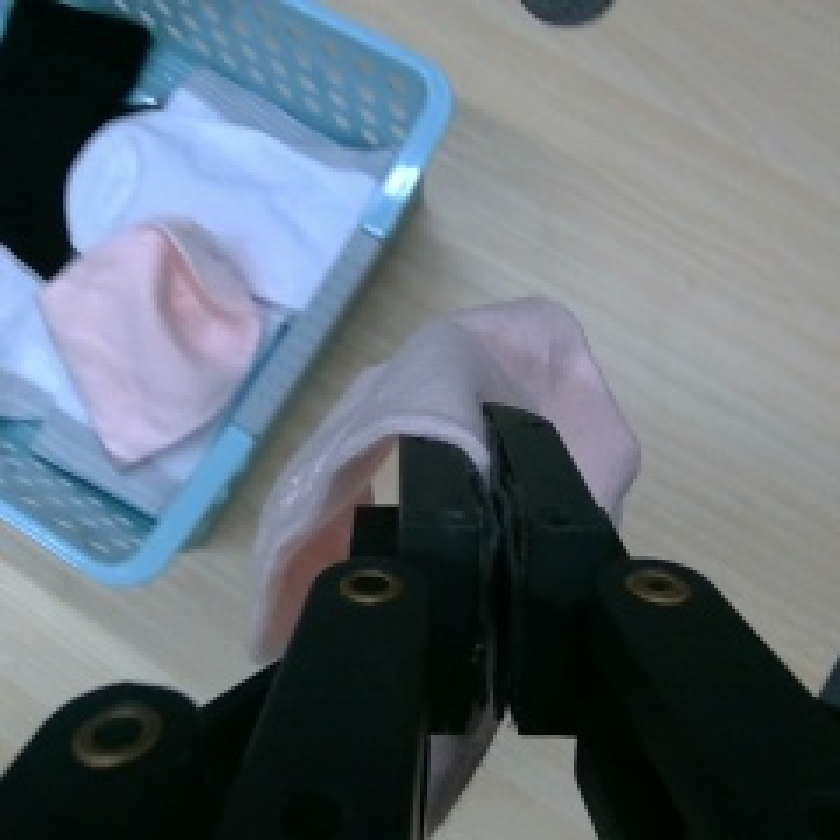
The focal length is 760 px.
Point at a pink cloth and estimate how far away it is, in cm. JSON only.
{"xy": [145, 306], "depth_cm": 29.3}
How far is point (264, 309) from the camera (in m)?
0.32
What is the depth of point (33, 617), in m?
0.33
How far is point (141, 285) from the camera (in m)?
0.29
